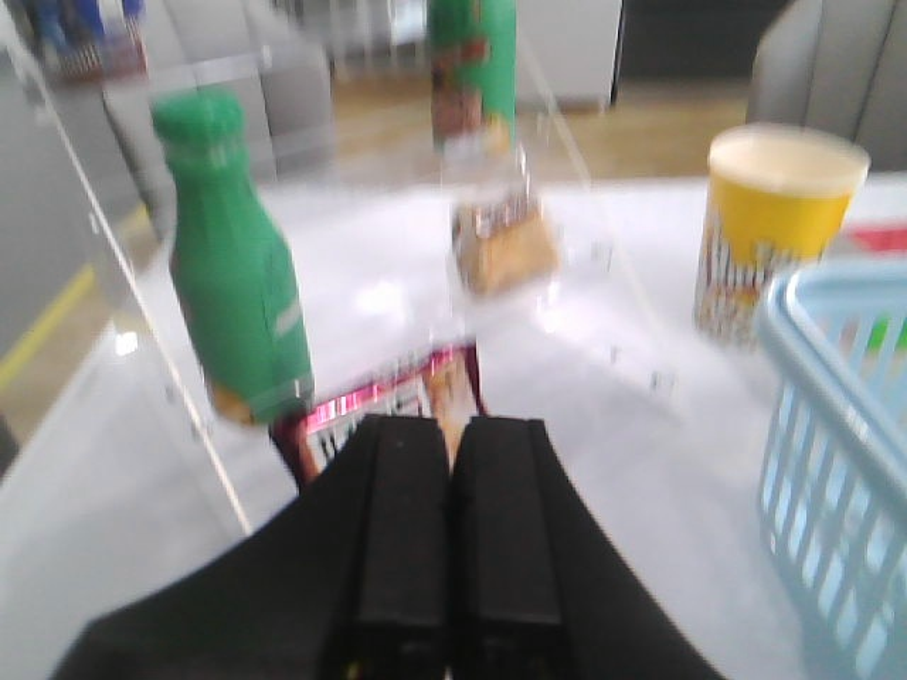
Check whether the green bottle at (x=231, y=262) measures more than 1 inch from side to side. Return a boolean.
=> true
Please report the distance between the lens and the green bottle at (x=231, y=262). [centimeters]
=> 36.5 centimeters
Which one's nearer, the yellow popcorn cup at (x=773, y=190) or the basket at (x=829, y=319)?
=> the basket
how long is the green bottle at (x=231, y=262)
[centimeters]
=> 18.8 centimeters
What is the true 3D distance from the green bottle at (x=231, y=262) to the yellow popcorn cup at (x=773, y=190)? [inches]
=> 15.9 inches
